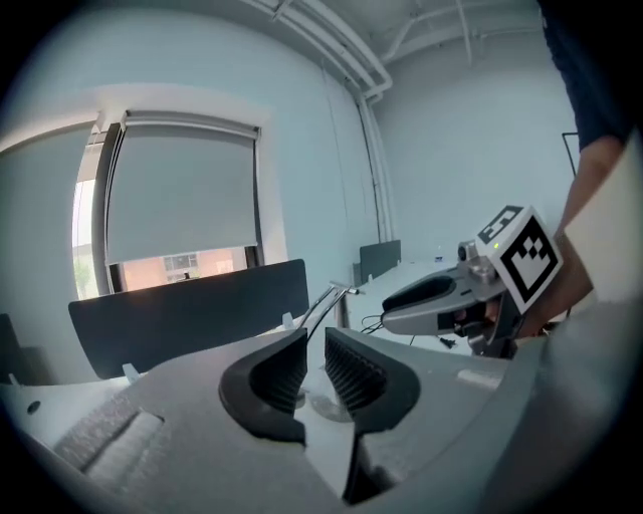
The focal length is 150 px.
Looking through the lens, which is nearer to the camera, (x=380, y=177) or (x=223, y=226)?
(x=223, y=226)

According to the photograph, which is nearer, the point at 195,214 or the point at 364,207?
the point at 195,214

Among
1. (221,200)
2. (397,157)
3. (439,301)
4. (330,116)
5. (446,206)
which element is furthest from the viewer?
(397,157)

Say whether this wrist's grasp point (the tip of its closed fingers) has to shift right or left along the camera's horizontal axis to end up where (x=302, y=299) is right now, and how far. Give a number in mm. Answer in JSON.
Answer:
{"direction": "left", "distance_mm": 81}

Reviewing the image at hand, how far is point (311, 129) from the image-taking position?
0.790 m

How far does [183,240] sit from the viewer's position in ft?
1.684

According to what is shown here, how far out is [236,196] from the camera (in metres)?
0.684

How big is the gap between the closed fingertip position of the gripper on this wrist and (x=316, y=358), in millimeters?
345

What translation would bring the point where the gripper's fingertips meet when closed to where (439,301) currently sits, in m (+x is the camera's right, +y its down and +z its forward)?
(0.111, -0.007, 0.015)

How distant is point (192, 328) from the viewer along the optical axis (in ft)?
1.087

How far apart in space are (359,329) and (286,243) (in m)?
0.455

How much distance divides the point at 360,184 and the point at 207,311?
1.298 m

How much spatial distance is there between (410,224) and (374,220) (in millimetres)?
455

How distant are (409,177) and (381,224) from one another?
0.631 meters

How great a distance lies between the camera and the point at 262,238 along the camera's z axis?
2.615ft

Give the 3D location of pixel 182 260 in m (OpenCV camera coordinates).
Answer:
(-0.656, 0.024, 0.574)

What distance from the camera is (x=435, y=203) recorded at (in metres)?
1.251

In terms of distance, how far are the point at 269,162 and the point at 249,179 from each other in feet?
0.509

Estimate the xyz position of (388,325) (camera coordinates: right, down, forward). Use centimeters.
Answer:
(7.4, 7.7, 14.9)

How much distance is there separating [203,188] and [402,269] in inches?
57.59

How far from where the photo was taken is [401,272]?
3.681 feet

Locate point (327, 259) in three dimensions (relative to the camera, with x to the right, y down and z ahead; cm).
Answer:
(3.7, 2.3, 85.8)

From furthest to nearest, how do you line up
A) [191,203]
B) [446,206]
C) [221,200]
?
[446,206], [221,200], [191,203]

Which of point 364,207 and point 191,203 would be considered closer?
point 191,203

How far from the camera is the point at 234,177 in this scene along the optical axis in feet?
2.189

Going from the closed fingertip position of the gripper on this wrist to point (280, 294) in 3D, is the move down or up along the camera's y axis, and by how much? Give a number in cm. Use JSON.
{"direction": "down", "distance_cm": 9.2}

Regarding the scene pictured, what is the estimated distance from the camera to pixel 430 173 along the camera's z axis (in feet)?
4.003
